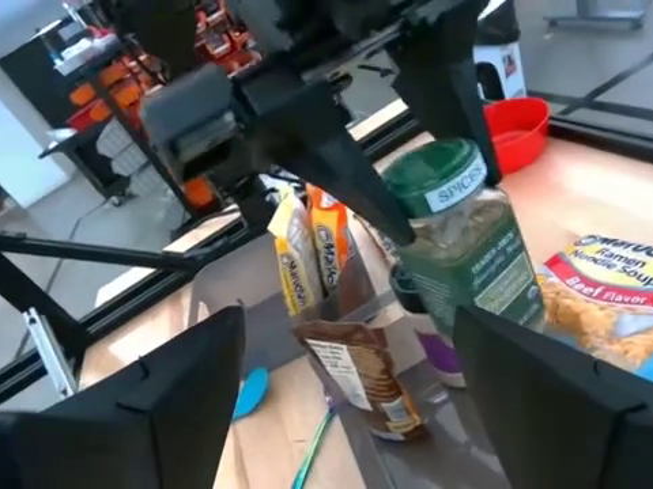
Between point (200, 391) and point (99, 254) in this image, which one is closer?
point (200, 391)

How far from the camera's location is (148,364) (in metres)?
0.070

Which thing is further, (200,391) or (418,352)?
(418,352)

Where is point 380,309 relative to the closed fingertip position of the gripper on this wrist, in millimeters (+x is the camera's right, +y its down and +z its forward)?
(38, 34, 254)

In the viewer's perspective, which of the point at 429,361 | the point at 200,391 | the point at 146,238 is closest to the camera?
the point at 200,391

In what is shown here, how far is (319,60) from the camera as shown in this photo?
17.8 centimetres

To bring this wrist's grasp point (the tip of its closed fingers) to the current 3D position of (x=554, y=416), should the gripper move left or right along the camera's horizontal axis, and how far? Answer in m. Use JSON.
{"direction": "right", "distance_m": 0.031}

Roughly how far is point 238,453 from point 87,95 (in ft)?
8.326

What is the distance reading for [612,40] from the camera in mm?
2491

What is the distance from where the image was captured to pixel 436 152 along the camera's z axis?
0.192 meters

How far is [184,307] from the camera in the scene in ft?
2.140

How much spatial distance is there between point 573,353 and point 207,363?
2.54 inches

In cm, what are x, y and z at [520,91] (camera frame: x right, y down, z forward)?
(96.2, -76.2, 223.5)

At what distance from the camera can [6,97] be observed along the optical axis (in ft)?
14.211

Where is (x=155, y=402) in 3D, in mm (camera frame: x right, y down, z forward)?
(-24, 22, 59)

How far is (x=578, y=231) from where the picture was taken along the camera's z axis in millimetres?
427

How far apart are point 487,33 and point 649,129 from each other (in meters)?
0.762

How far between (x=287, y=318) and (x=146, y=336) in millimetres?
257

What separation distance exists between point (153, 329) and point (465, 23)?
600 millimetres

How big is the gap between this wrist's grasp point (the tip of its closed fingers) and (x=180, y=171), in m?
0.094

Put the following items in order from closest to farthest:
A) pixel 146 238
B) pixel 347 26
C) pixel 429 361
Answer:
pixel 347 26
pixel 429 361
pixel 146 238

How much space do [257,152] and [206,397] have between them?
12.1 centimetres

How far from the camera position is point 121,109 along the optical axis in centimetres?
237.9

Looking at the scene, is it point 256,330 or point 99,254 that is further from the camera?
point 99,254

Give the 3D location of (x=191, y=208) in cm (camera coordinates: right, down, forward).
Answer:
(-87.6, -23.2, 280.5)

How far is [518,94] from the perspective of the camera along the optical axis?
2.240 m

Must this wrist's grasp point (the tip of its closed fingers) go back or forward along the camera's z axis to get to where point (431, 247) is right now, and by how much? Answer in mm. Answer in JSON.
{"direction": "forward", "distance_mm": 81}
